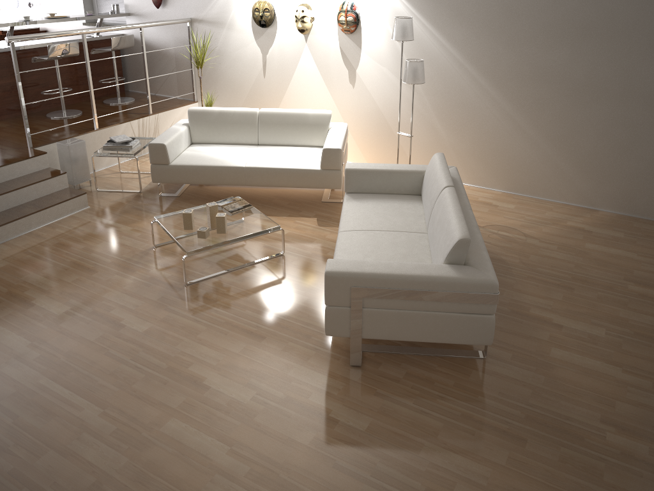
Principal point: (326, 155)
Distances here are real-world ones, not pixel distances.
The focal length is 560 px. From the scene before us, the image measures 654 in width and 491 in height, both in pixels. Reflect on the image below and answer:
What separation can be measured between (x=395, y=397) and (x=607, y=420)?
1.02m

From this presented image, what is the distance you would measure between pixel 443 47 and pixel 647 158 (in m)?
2.02

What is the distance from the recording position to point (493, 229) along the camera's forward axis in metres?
4.69

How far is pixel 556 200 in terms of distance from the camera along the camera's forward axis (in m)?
5.23

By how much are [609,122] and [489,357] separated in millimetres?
2665

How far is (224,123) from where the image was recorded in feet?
18.4

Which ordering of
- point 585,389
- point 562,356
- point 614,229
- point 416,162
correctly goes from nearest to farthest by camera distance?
point 585,389, point 562,356, point 614,229, point 416,162

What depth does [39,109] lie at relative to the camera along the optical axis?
674 centimetres

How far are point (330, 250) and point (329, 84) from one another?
235 cm

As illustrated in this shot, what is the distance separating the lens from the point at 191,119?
5.64 meters

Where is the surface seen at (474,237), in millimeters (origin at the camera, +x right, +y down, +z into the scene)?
(863, 478, 3277)

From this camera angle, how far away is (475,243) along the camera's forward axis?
320 cm

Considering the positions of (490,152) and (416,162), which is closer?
(490,152)

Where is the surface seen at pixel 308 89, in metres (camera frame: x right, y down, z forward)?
(-0.21, -0.74, 6.31)

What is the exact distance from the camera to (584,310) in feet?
11.7

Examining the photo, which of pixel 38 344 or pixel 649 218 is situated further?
pixel 649 218

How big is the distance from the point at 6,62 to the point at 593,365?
6.40 metres

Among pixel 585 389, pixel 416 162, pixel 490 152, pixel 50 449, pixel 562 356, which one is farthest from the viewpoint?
pixel 416 162

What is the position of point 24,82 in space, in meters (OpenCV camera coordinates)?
(-3.53, -0.85, 6.52)

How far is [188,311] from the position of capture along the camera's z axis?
358 centimetres

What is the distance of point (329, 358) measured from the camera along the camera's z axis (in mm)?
3143

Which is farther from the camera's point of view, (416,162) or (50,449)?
(416,162)

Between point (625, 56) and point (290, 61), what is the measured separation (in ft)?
11.0
